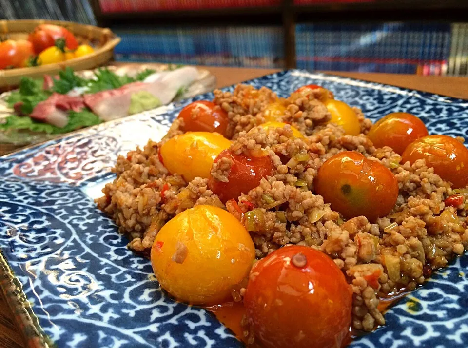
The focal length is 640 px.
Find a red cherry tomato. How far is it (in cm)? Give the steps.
Pixel: (357, 186)
Edges: (318, 171), (395, 200)
Size in pixels = √((395 − 318)² + (200 − 171)²) = 82 px
Real size ≈ 2.6 cm
Depth = focal length × real size ÷ size in pixels = 640 × 2.6 ÷ 82 = 20.3 cm
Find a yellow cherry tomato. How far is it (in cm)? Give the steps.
Pixel: (202, 255)
Edges: (157, 278), (246, 231)
Size in pixels = √((246 − 157)² + (278 − 231)²) = 101 px
Real size ≈ 3.0 cm
Depth = focal length × real size ÷ size in pixels = 640 × 3.0 ÷ 101 = 19.0 cm
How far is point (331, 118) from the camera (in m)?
0.237
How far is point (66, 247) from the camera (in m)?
0.204
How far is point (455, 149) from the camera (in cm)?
20.9
